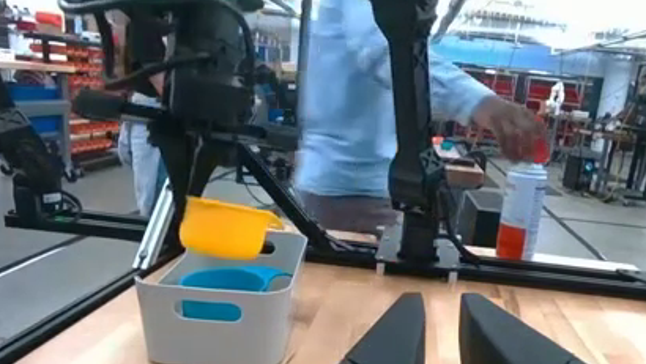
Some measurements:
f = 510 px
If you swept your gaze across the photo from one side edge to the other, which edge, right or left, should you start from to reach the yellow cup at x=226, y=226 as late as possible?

right

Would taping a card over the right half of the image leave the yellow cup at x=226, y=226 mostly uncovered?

yes

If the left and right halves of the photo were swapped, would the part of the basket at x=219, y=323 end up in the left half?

no

